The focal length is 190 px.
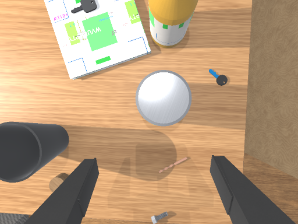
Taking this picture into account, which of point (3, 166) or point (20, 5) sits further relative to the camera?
point (20, 5)

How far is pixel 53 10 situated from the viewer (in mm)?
342

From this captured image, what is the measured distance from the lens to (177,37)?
29.9 centimetres

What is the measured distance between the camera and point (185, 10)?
228 millimetres

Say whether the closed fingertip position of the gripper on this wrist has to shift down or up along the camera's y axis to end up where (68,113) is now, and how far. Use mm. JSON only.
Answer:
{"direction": "up", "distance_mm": 36}

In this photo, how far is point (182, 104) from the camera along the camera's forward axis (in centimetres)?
24.0

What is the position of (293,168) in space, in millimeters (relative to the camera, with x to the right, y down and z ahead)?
(534, 207, 686)

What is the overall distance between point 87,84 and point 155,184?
0.23 metres

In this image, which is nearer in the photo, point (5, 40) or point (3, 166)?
point (3, 166)

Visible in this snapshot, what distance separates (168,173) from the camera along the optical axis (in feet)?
1.16

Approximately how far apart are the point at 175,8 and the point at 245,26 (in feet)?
0.63

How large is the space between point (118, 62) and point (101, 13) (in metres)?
0.09

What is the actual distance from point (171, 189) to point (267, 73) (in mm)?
802

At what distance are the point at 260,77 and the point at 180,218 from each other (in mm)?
847

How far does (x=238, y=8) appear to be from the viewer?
1.123 feet

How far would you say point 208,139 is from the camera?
349 millimetres

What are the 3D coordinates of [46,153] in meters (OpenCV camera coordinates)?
(-0.146, 0.059, 0.265)

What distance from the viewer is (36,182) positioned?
36.1 cm

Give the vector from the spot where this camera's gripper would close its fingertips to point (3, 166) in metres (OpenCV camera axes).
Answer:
(-0.216, 0.041, 0.134)

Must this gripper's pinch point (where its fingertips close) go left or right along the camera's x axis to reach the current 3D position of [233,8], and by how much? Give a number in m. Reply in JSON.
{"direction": "right", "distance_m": 0.153}

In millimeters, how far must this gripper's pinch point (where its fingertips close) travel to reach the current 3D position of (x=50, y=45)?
334

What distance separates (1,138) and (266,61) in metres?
1.03

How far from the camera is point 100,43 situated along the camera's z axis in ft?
1.12

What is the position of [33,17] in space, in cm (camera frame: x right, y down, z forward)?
(-22.1, -18.0, 35.5)

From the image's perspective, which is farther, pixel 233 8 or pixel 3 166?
pixel 233 8
